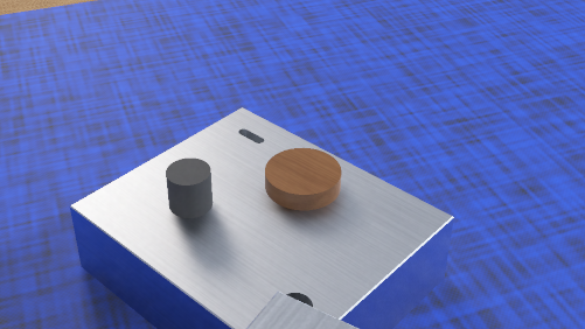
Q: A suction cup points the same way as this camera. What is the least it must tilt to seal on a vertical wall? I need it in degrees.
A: 37 degrees
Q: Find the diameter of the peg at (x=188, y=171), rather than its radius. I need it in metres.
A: 0.02 m
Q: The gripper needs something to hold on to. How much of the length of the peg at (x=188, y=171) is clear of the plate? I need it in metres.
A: 0.02 m
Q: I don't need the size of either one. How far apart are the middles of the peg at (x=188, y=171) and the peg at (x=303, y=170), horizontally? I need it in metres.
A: 0.05 m
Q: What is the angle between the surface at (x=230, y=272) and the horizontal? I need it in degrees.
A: 0 degrees
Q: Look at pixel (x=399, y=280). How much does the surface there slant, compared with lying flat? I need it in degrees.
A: 90 degrees
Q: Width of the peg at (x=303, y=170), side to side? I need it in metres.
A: 0.03 m
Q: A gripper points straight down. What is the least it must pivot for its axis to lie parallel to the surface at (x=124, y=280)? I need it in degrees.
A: 0 degrees
